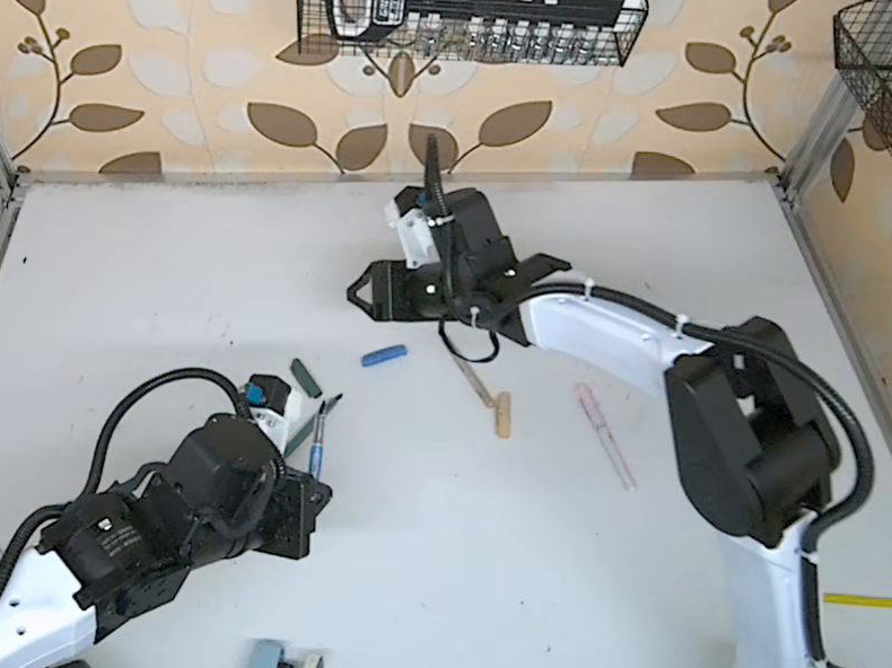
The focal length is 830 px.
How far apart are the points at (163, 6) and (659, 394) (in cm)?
77.2
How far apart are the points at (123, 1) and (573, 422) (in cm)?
75.2
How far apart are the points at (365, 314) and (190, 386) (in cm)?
24.3
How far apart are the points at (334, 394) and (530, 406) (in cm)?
23.2
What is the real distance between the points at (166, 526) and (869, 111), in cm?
78.2
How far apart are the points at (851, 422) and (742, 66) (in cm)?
74.7
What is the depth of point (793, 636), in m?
0.602
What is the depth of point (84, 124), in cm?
119.7
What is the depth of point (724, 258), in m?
1.134
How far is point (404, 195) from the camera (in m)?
0.912
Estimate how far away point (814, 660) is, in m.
0.609
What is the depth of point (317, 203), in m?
1.216
